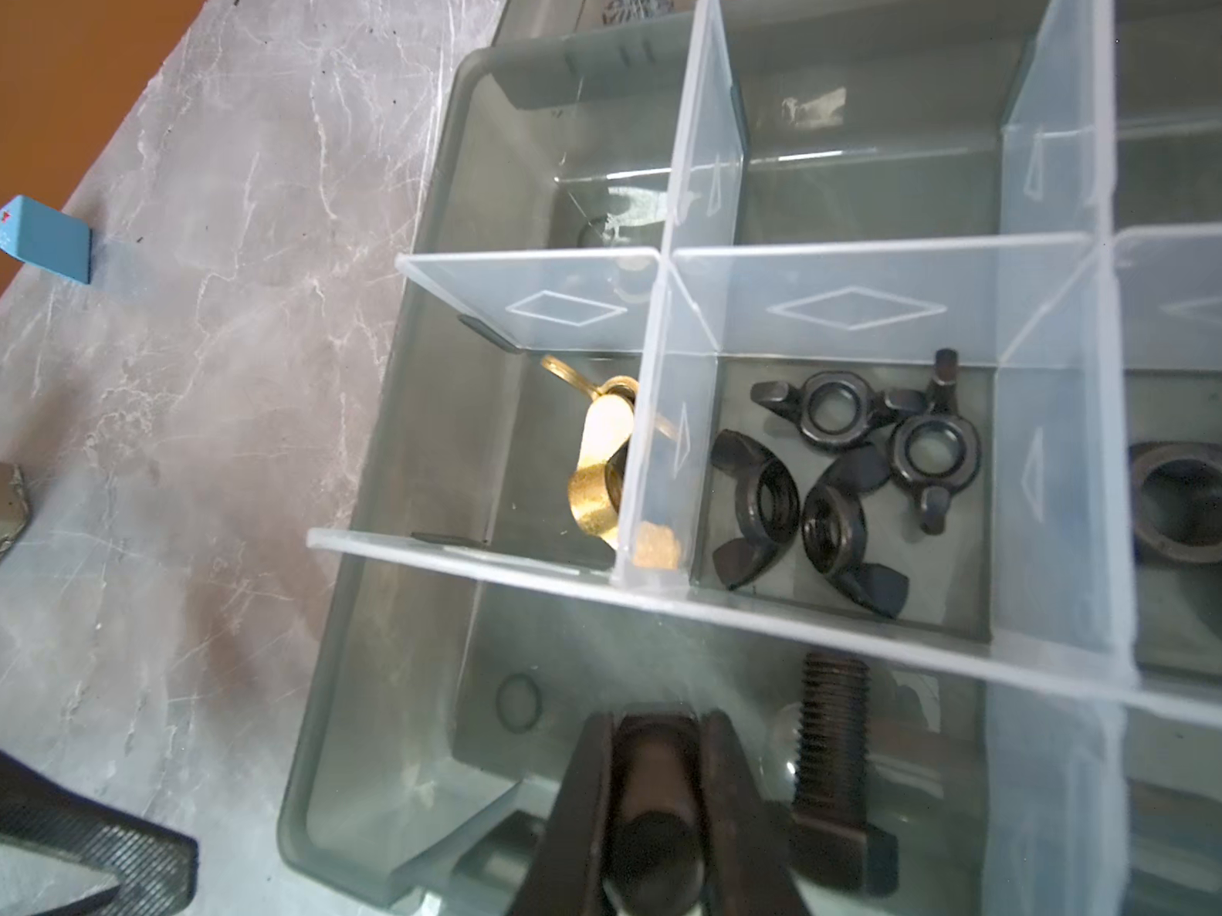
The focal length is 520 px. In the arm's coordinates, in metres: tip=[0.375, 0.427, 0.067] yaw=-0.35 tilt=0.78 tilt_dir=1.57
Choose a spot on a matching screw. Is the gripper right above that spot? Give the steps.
Matching screw: pixel (831, 740)
Spot straight below the gripper: (652, 741)
Error right in the picture ≈ 0.031 m
Error up in the picture ≈ -0.005 m
Picture right, in the arm's axes = (cos(yaw), sin(yaw)) = (cos(-0.35), sin(-0.35)) = (0.939, -0.343)
Picture up, in the arm's axes = (-sin(yaw), cos(yaw)) = (0.343, 0.939)
Move = error right × picture right + error up × picture up = 0.031 × (0.939, -0.343) + (-0.005) × (0.343, 0.939) = (0.027, -0.015) m
Target = tip + move = (0.375, 0.427) + (0.027, -0.015) = (0.402, 0.412) m
Length of the move = √(0.027² + (-0.015)²) = 0.031 m
Lined up (within 0.02 m)? 0.031 ≥ 0.02, so no
